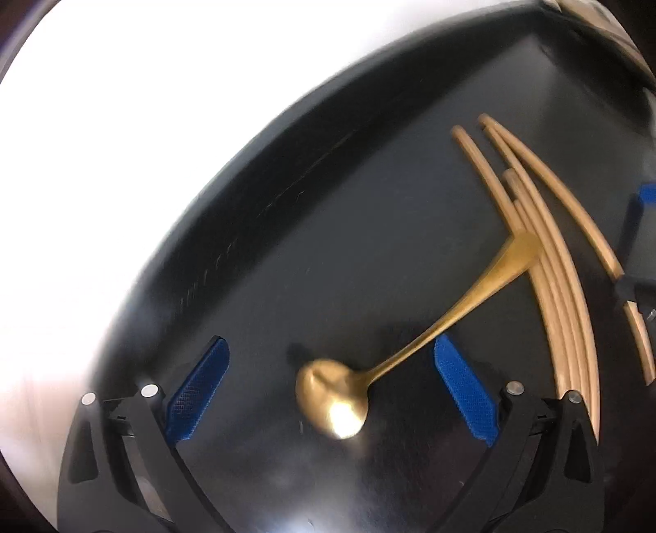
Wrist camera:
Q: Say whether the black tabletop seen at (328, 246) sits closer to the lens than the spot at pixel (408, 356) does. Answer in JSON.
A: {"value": false}
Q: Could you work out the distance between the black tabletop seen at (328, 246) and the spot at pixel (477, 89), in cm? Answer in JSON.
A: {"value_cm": 24.4}
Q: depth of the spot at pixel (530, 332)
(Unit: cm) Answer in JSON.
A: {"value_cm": 11.7}
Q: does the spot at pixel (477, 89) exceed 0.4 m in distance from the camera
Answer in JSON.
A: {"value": false}
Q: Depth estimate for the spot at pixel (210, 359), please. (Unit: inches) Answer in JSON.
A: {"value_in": 3.9}
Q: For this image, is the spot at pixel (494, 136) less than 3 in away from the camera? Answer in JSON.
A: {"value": false}
